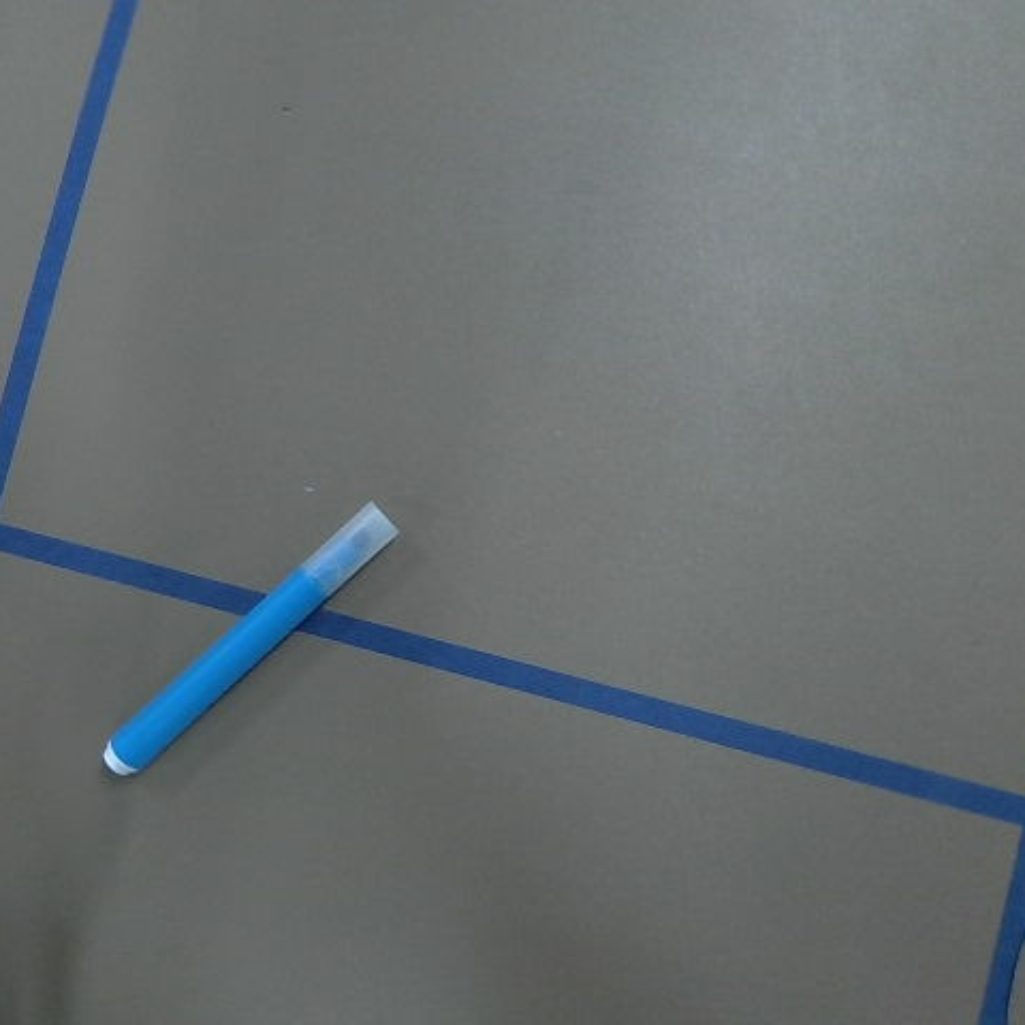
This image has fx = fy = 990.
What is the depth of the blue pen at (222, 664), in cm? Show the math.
Real span ≈ 13.1 cm
Opposite edges: (112, 767), (383, 516)
Apparent span = √((383 − 112)² + (767 − 516)²) = 369 px
Distance from the camera = focal length × real span / apparent span = 990 × 13.1 / 369 = 35.1 cm
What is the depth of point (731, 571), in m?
0.35
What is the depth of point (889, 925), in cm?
33.7
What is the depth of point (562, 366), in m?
0.36
